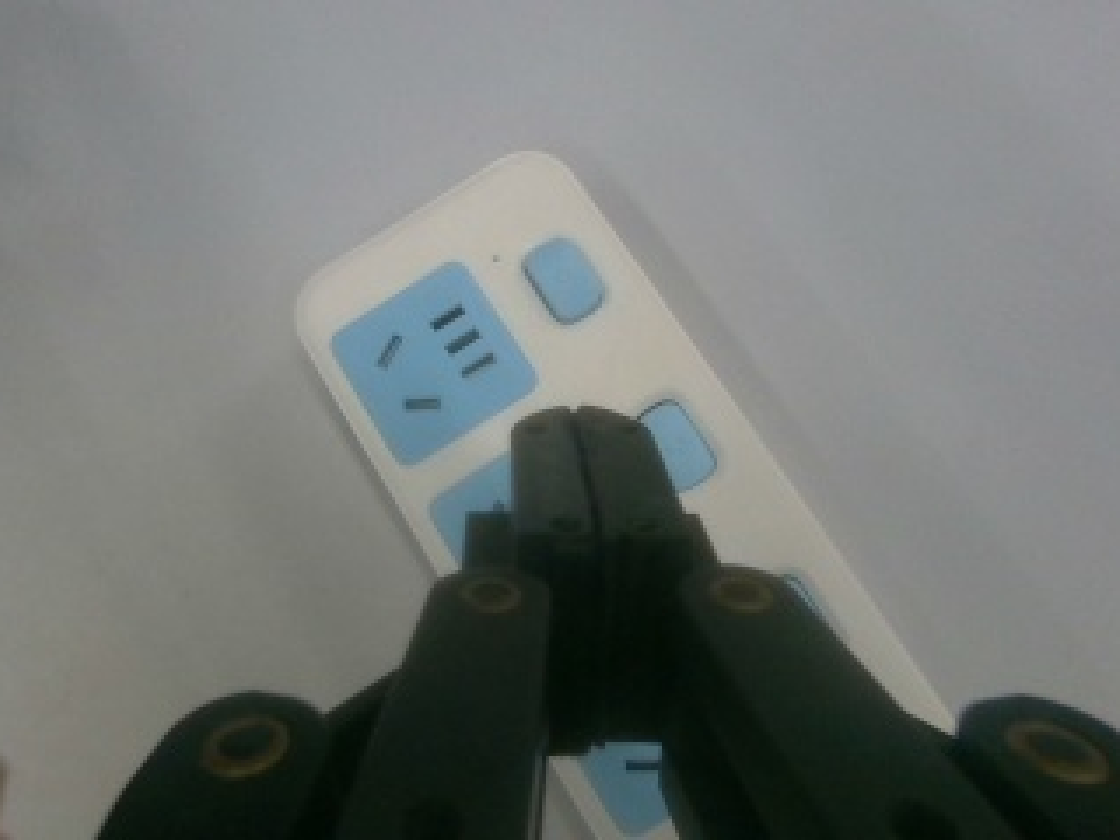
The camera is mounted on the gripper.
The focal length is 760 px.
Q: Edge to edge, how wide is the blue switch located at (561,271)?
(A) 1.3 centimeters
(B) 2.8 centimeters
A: (A) 1.3 centimeters
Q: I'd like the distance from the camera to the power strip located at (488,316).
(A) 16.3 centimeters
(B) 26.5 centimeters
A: (A) 16.3 centimeters
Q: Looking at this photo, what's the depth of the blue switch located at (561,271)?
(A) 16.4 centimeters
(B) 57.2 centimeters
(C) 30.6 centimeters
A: (A) 16.4 centimeters
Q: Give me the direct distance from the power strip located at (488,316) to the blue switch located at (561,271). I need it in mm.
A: 19 millimeters
